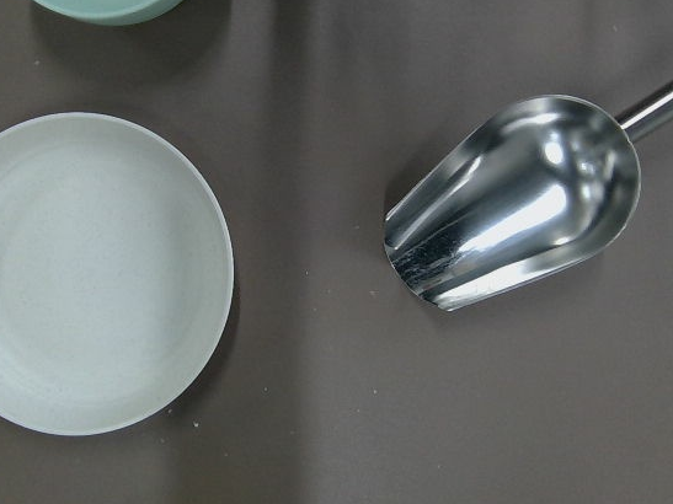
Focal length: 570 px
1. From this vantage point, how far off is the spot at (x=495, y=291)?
34.4cm
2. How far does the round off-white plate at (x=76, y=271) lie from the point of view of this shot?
36.9cm
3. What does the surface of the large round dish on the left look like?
It is plain and pale, with a mostly smooth, matte look.
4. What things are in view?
There is a shiny metal scoop, a round off-white dish and part of a light green dish on a dark grey-brown surface.
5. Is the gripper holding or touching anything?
No gripper fingers can be seen in the photo, so nothing is visibly being held or touched by them.
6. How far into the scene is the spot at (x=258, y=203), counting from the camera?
36.7cm
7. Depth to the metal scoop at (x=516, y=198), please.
33.9cm
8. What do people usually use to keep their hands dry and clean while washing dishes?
Rubber gloves
